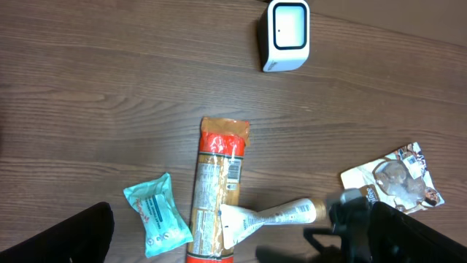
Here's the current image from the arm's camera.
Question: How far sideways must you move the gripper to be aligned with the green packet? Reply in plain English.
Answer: The left/right displacement of the green packet relative to the tool tip is 14.7cm to the left.

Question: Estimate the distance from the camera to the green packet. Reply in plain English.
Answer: The camera sees the green packet at a depth of 40.8cm.

